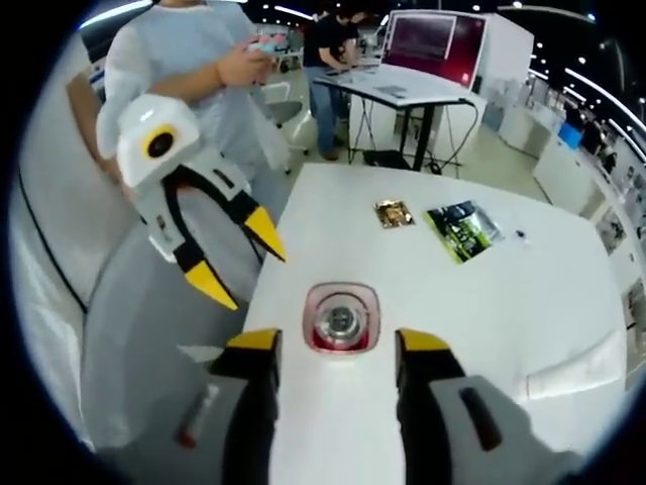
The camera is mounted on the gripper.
the point at (x=500, y=123) z distance from camera	256.5 centimetres
the point at (x=457, y=330) z distance from camera	23.6 centimetres
closer to camera (the point at (x=297, y=245) vs the point at (x=267, y=351))	The point at (x=267, y=351)
3D dist the point at (x=347, y=213) to the point at (x=457, y=330)	26.1 centimetres
